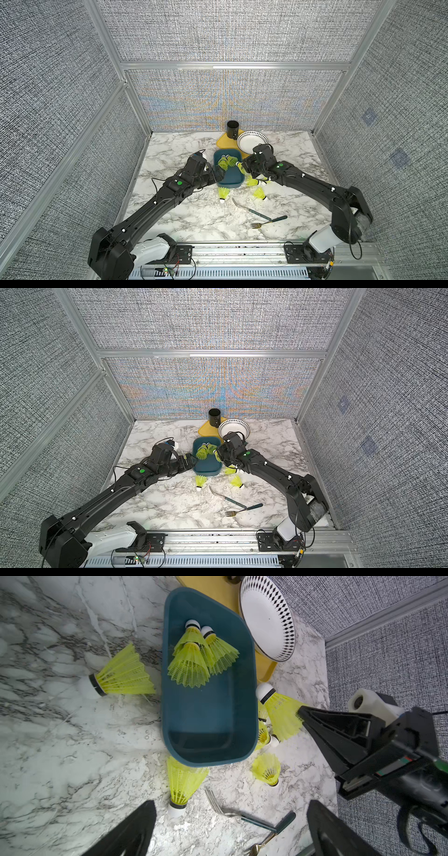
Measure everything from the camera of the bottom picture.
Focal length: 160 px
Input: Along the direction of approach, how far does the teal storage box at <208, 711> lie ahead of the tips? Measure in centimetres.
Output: 20.6
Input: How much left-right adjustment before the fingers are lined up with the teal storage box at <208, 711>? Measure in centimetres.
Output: 3.6 to the left
